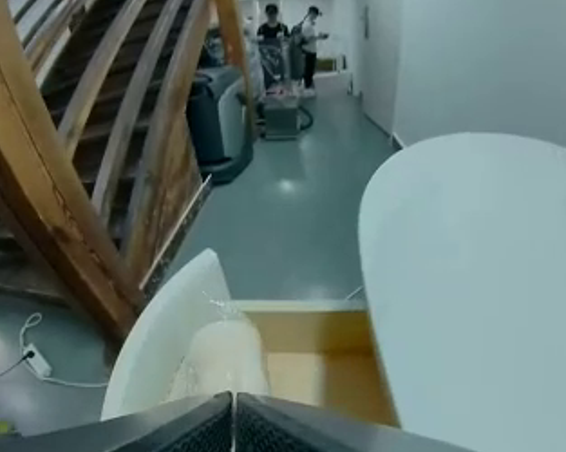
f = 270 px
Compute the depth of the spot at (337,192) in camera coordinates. Roughly 172.4 cm.
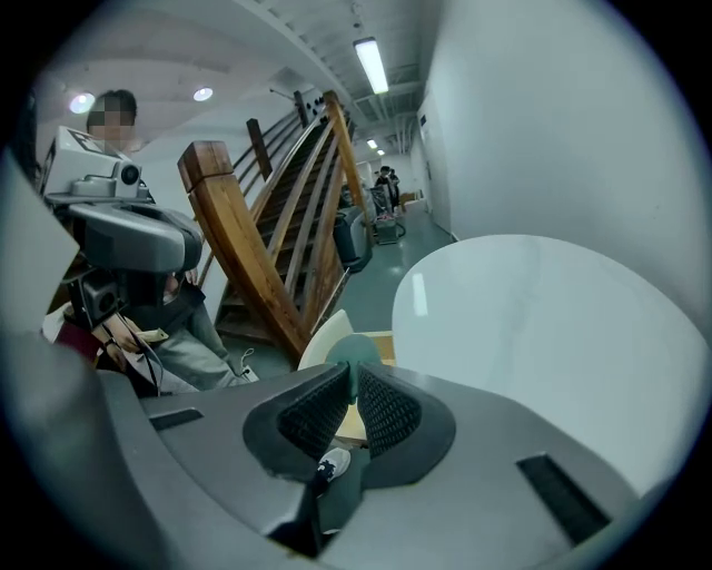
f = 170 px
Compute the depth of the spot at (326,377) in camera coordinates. Roughly 8.3 cm.
